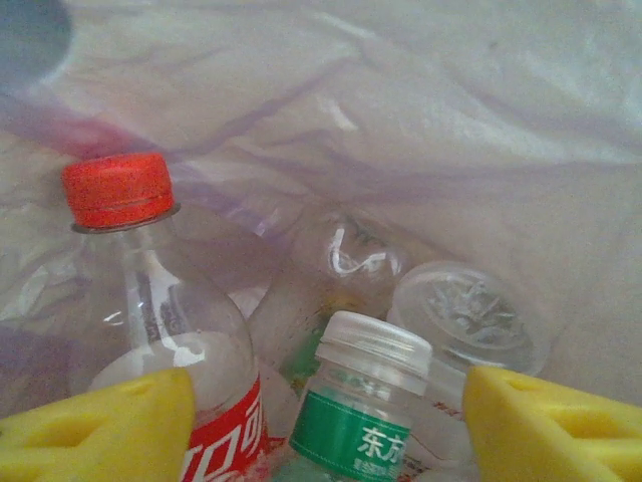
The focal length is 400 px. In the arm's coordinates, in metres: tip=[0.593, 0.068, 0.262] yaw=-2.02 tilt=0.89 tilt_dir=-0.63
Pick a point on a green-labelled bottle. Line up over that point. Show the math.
Green-labelled bottle: pixel (353, 427)
Spot straight below the gripper: (301, 396)
Offset right in the picture ≈ 0.016 m
Offset up in the picture ≈ -0.009 m
Picture right, in the arm's axes = (cos(yaw), sin(yaw)) = (cos(-2.02), sin(-2.02)) = (-0.434, -0.901)
Picture up, in the arm's axes = (-sin(yaw), cos(yaw)) = (0.901, -0.434)
Move = offset right × picture right + offset up × picture up = 0.016 × (-0.434, -0.901) + (-0.009) × (0.901, -0.434) = (-0.015, -0.011) m
Target = tip + move = (0.593, 0.068) + (-0.015, -0.011) = (0.578, 0.057) m
Distance to move = √((-0.015)² + (-0.011)²) = 0.019 m
Lined up before moving (within 0.02 m)? 0.019 < 0.02, so yes
